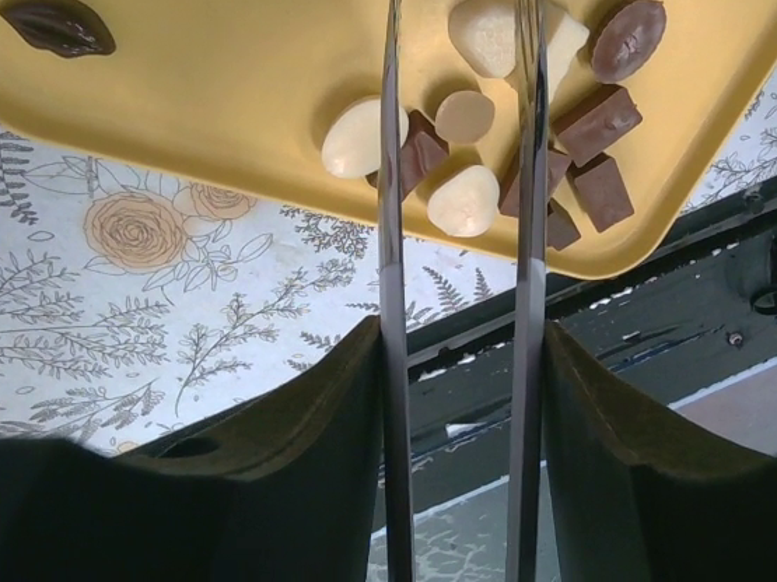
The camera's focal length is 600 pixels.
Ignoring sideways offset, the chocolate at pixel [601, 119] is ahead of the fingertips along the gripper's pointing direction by 0.13 metres.
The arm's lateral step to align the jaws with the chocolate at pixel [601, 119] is 0.06 metres to the right.
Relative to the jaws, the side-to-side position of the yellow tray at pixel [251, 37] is 0.08 metres to the left.
